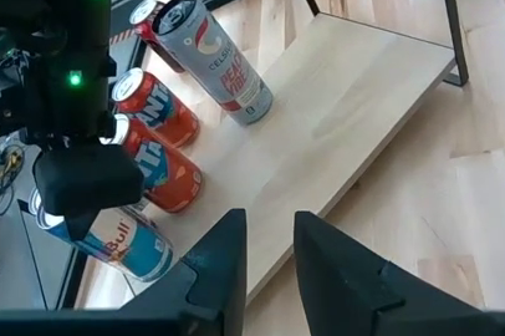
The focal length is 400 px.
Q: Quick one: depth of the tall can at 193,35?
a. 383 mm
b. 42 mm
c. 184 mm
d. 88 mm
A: a
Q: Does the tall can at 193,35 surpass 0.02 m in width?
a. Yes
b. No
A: a
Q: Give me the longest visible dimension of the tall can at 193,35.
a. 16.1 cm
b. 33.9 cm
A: a
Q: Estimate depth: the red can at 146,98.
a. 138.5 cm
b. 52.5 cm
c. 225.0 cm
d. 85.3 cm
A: b
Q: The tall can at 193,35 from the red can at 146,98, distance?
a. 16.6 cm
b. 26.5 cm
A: a
